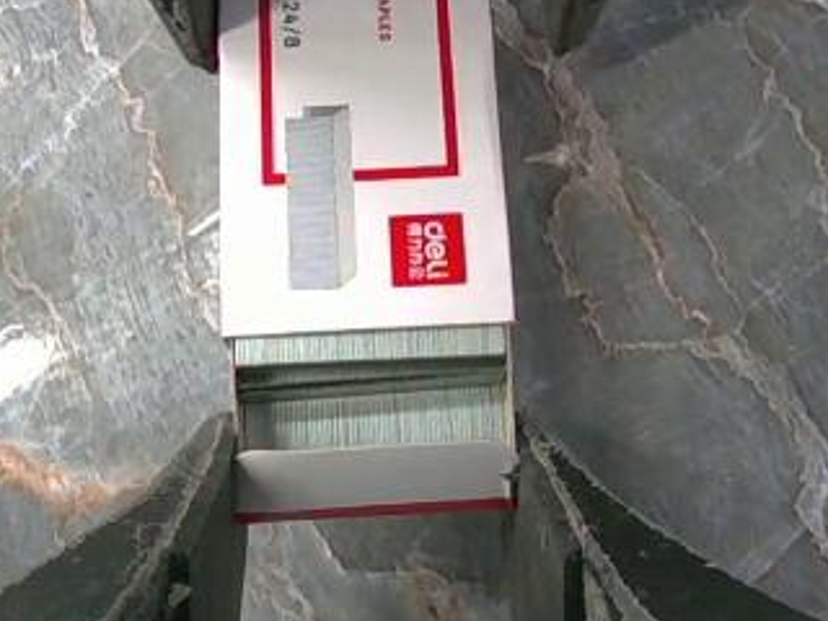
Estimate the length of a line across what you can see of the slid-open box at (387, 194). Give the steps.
Physical size ≈ 3.8 cm
Edge pixels: (221, 203), (503, 188)
Size in pixels = √((503 - 221)² + (203 - 188)²) = 282 px
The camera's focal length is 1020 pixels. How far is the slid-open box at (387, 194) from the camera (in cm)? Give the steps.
Depth = focal length × physical size / size in pixels = 1020 × 3.8 / 282 = 13.7 cm
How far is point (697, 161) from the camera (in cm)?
15.5
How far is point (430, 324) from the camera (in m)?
0.132
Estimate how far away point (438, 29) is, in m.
0.141
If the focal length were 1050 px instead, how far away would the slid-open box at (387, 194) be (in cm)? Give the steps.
Depth = focal length × physical size / size in pixels = 1050 × 3.8 / 282 = 14.1 cm
